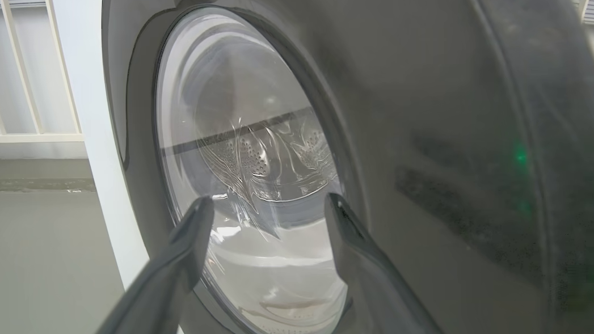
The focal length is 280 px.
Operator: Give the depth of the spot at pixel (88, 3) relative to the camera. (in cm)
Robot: 31.5 centimetres.
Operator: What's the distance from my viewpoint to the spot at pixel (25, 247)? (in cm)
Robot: 79.5 centimetres.
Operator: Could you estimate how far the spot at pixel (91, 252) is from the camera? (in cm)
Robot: 80.0 centimetres.
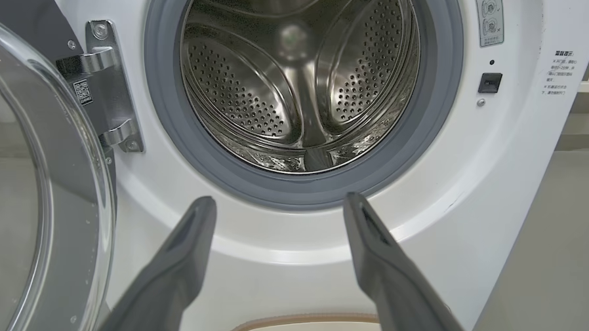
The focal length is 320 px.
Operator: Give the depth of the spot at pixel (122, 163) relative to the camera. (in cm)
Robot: 35.5 centimetres.
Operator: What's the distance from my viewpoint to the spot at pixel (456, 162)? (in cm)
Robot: 38.4 centimetres.
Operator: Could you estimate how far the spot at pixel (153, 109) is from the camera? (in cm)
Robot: 33.1 centimetres.
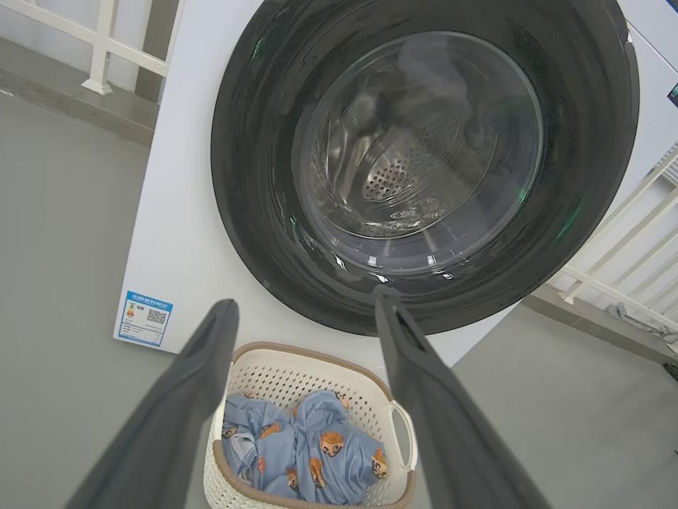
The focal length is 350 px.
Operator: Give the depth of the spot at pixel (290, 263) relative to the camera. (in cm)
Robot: 44.4 centimetres.
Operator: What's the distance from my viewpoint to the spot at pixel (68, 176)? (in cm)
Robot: 78.2 centimetres.
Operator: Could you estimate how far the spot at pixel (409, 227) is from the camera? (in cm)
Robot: 51.7 centimetres.
